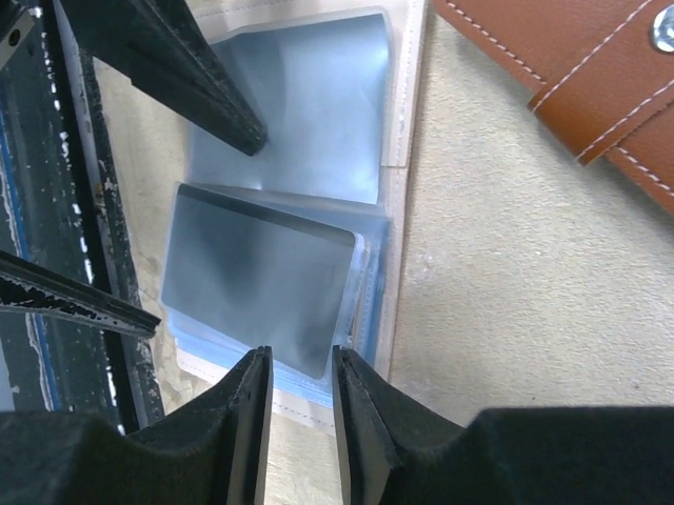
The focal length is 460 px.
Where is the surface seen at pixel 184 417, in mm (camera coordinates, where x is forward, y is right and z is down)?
(82, -28, 30)

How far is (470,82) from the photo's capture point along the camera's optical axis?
14.1 centimetres

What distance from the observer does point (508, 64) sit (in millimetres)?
118

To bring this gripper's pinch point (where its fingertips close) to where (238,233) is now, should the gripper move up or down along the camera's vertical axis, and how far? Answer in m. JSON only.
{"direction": "up", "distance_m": 0.036}

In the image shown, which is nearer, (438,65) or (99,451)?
(99,451)

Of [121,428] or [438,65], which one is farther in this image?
[121,428]

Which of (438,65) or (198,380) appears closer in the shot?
(438,65)

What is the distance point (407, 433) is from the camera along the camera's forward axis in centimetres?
7.2

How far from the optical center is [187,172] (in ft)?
0.657

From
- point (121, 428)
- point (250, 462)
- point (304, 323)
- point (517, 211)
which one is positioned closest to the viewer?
point (250, 462)

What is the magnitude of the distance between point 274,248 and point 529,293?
0.285 feet

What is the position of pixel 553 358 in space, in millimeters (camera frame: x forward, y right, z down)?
(138, 64, 31)

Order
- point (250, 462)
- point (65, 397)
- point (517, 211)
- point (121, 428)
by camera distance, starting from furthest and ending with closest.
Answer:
point (65, 397), point (121, 428), point (517, 211), point (250, 462)

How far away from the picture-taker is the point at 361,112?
0.513 feet

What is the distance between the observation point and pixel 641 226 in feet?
0.407

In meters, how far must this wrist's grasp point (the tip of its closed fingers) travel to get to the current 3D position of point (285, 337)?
0.020

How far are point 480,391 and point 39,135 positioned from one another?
0.869 ft

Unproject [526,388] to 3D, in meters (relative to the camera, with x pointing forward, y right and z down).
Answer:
(0.143, 0.058, 0.042)

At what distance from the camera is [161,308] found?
0.726ft

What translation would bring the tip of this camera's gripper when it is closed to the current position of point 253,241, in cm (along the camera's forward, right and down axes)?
(2.6, -2.1, -3.2)

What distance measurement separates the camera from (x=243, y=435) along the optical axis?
0.082m

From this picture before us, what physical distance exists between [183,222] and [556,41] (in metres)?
0.148

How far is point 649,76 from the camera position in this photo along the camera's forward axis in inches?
3.96

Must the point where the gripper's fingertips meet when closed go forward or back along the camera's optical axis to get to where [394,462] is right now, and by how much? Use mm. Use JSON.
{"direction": "back", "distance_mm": 95}

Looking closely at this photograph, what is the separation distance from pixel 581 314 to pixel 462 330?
34mm

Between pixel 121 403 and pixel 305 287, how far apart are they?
15.5 centimetres

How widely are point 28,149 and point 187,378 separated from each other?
0.550 ft
